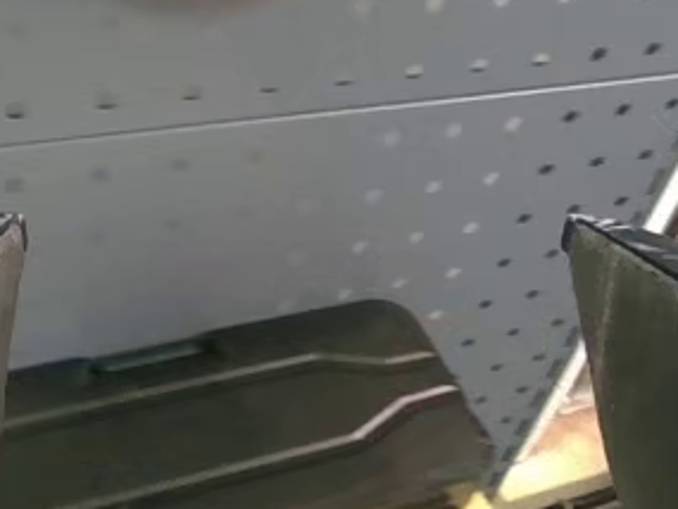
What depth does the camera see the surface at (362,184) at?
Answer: 32.4 cm.
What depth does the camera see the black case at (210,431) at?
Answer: 30.6 cm.
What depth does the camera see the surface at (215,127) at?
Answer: 27.8 cm.
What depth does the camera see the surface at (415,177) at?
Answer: 33.4 cm.
